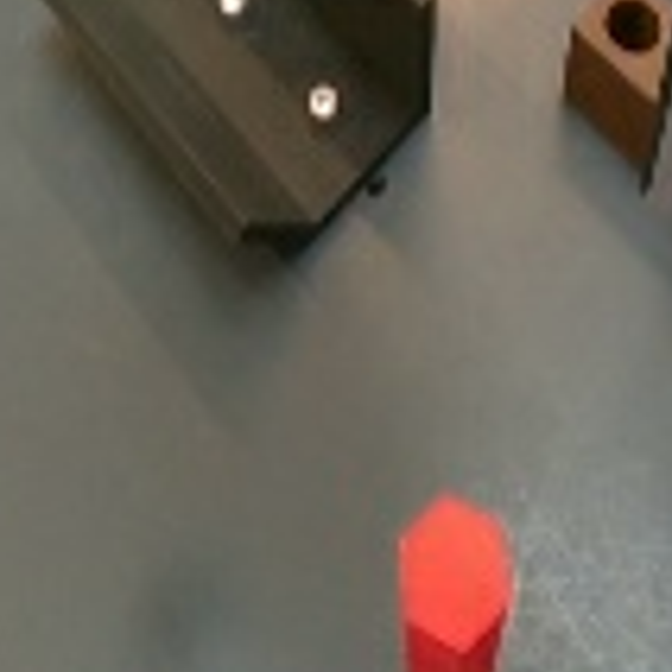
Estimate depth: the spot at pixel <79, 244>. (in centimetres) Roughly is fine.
Approx. 34 centimetres
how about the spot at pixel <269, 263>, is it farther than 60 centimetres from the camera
No
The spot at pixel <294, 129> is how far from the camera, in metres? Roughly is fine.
Approx. 0.34 metres
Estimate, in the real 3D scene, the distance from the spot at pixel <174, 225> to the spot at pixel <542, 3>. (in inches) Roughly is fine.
Approx. 6 inches
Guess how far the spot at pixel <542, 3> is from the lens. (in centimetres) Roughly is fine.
Approx. 36 centimetres
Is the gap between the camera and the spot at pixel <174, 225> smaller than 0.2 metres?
No
